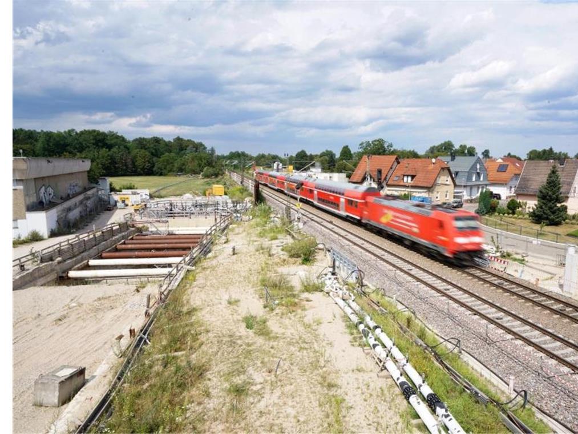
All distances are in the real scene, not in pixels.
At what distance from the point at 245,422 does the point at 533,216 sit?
4628 centimetres

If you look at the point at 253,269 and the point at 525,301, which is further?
the point at 253,269

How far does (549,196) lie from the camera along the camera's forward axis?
42810 mm

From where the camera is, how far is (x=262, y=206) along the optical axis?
136 feet

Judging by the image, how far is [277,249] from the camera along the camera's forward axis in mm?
25682

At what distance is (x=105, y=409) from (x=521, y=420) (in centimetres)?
972

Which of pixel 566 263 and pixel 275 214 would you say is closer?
pixel 566 263

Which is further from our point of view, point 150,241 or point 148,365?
point 150,241

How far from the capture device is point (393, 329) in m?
12.8

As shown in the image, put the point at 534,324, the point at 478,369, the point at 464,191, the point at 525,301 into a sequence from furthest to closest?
the point at 464,191 > the point at 525,301 > the point at 534,324 > the point at 478,369

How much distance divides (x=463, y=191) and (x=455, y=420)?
2356 inches

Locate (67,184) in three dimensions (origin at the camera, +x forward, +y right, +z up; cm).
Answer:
(4711, -2603, 384)

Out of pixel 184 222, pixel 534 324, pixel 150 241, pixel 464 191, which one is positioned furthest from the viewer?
pixel 464 191

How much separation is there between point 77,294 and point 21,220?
1587 cm

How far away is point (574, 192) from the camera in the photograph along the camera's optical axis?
51.8m

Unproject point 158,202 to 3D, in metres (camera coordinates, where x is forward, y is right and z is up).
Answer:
(50.28, -16.41, 1.83)

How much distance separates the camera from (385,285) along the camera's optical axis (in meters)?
17.8

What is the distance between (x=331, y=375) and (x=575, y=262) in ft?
47.8

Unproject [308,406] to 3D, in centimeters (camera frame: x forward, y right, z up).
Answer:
(931, 46, -448)

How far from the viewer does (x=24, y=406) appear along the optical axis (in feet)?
35.5

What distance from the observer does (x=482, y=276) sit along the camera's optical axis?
18.8 m

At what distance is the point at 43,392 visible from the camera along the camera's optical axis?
10.7 meters

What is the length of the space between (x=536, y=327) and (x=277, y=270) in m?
11.9
